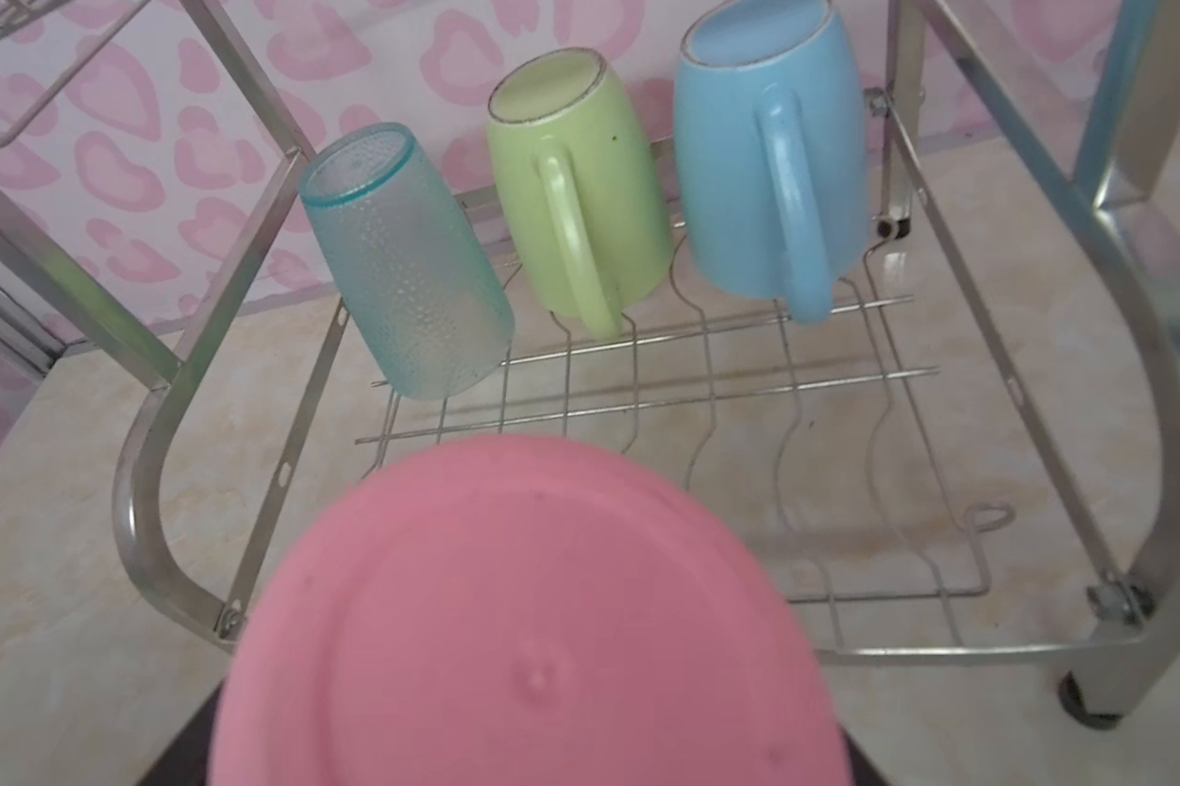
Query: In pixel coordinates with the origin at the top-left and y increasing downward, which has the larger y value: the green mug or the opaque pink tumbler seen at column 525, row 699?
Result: the opaque pink tumbler
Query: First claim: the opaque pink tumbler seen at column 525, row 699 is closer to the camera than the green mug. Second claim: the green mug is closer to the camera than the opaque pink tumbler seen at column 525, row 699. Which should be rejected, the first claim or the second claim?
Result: the second claim
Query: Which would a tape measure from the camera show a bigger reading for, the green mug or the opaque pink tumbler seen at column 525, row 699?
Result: the green mug
